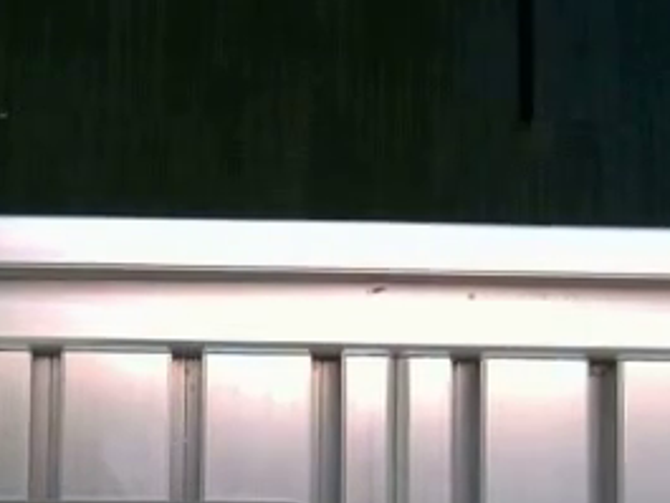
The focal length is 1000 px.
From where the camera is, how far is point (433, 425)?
288 millimetres

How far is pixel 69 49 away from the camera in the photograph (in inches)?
44.47

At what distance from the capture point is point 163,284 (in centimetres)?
28.3

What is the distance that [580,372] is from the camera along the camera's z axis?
298 mm

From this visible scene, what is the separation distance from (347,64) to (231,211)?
0.213 meters

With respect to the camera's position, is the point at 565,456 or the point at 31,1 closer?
the point at 565,456

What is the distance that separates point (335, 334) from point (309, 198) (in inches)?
33.79

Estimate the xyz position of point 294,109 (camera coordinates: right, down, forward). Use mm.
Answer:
(-49, -156, 1158)

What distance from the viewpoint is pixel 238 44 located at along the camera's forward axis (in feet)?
3.809

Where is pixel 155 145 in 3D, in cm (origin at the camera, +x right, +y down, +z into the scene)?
(-20.1, -11.8, 112.5)

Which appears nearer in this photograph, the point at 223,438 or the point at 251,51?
the point at 223,438

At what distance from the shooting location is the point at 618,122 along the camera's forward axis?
122.1cm

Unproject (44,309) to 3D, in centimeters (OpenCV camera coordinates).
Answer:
(-8.2, 1.6, 27.5)

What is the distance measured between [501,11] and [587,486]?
3.253ft

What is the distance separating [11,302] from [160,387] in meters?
0.049

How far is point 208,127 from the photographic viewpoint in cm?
113.8

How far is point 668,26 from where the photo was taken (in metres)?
1.253

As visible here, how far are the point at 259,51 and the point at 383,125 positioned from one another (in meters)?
0.162

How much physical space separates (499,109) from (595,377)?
924 millimetres

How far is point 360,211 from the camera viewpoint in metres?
1.150

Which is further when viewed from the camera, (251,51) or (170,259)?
(251,51)
